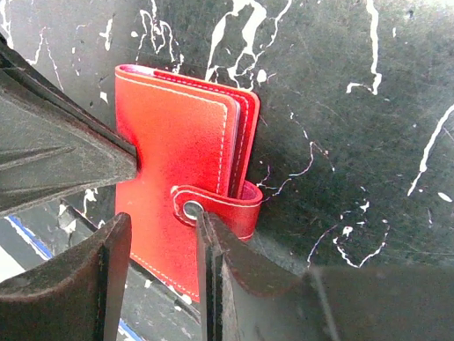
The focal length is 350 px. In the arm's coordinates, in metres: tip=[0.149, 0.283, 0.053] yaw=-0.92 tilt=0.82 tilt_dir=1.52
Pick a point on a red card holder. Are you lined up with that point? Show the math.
Red card holder: pixel (190, 127)
Spot straight below the gripper: (183, 205)
Offset right in the image: about 0.001 m
Offset up in the image: about 0.037 m
Image right, in the arm's axes = (cos(yaw), sin(yaw)) = (cos(-0.92), sin(-0.92)) = (0.606, -0.796)
Image up, in the arm's axes = (-sin(yaw), cos(yaw)) = (0.796, 0.606)
Move = offset right * image right + offset up * image up = 0.001 * (0.606, -0.796) + 0.037 * (0.796, 0.606) = (0.030, 0.022) m
Target = tip + move = (0.149, 0.283) + (0.030, 0.022) = (0.179, 0.305) m
Distance to move = sqrt(0.030^2 + 0.022^2) = 0.037 m
Lined up (within 0.02 m)? 0.037 >= 0.02, so no
